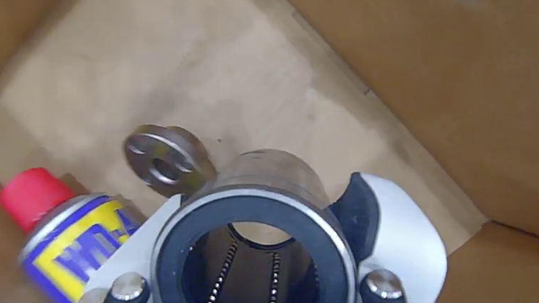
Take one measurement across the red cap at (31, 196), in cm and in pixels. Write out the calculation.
Physical size ≈ 3.1 cm
Edges: (9, 214), (55, 177)
Apparent size = √((55 − 9)² + (214 − 177)²) = 59 px
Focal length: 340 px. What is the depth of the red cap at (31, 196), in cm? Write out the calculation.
Distance = focal length × physical size / apparent size = 340 × 3.1 / 59 = 17.9 cm
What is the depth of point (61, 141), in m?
0.23
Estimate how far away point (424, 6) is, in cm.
11.1
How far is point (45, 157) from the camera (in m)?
0.23
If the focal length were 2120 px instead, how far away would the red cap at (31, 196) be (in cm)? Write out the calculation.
Distance = focal length × physical size / apparent size = 2120 × 3.1 / 59 = 111.4 cm
